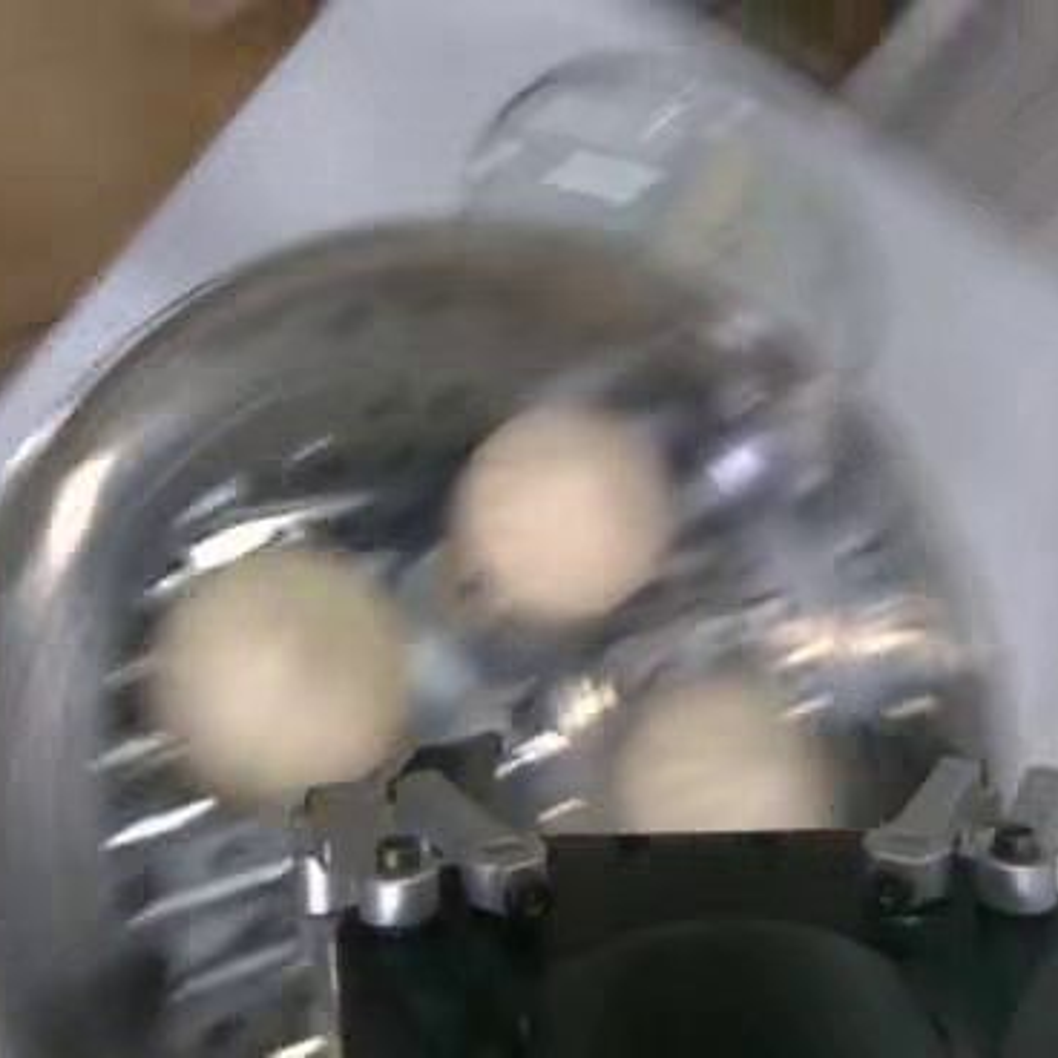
Does the bun at (562, 513) fit in 7 inches of space side to side? Write 1 for yes and 0 for no. 1
What is the depth value of the bun at (562, 513) in inches? Digits only. 13.3
